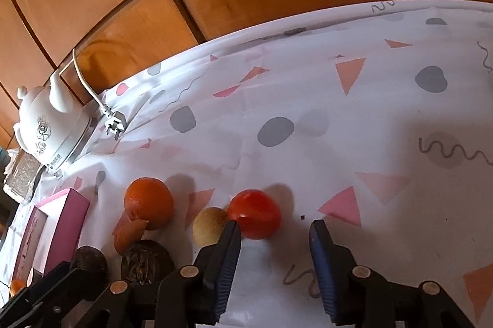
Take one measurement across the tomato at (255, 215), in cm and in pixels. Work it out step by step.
Real span ≈ 3.0 cm
Endpoints: (237, 194), (272, 234)
Apparent span = √((272 − 237)² + (234 − 194)²) = 53 px
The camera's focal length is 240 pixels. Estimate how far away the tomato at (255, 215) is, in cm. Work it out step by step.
Depth = focal length × real span / apparent span = 240 × 3.0 / 53 = 13.6 cm
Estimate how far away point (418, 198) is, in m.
0.118
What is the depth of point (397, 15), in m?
0.232
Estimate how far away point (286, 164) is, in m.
0.166
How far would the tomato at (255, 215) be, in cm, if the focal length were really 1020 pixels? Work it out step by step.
Depth = focal length × real span / apparent span = 1020 × 3.0 / 53 = 57.7 cm
